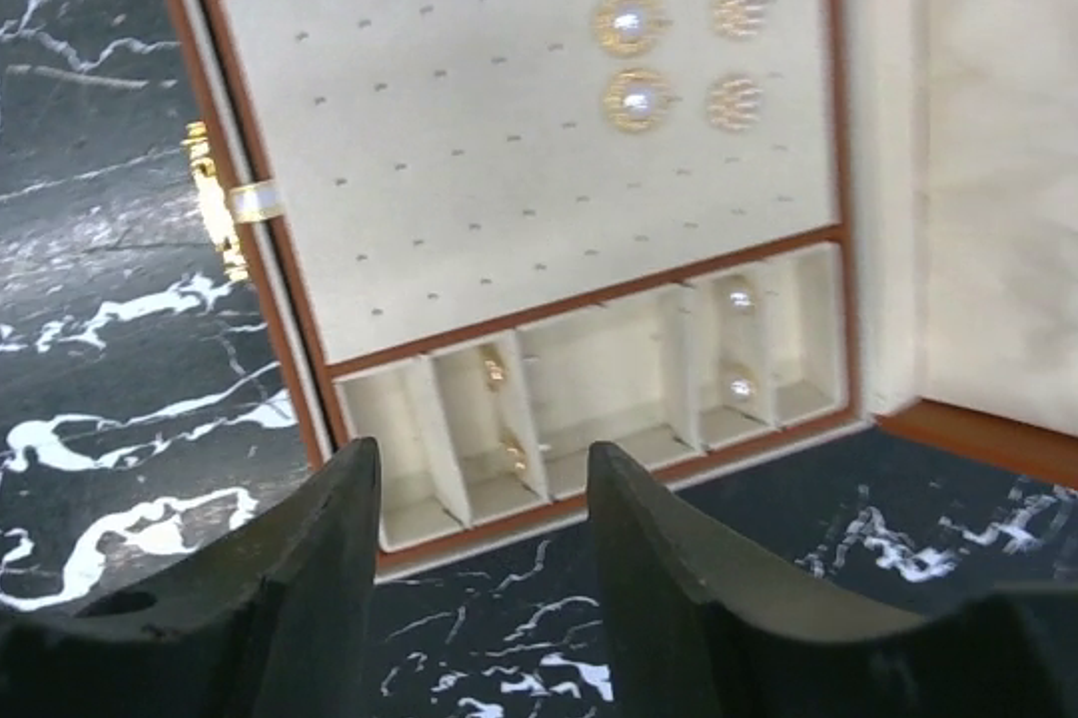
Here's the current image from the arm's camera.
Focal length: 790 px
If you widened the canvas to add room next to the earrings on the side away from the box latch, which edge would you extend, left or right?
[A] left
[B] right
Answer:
[B]
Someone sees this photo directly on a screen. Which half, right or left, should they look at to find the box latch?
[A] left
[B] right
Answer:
[A]
